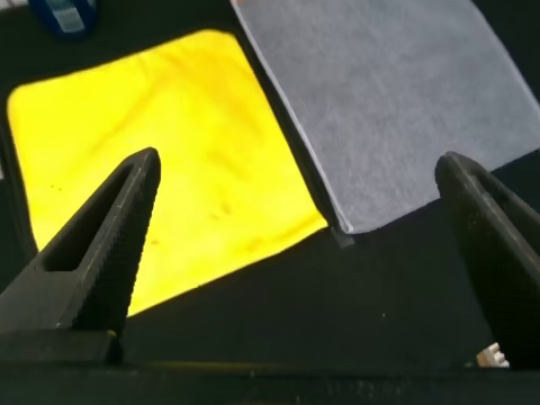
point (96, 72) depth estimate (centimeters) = 41.6
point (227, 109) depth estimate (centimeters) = 42.9
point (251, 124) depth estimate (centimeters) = 42.9
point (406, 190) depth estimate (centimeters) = 43.9
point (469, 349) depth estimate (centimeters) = 40.7
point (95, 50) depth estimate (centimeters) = 42.8
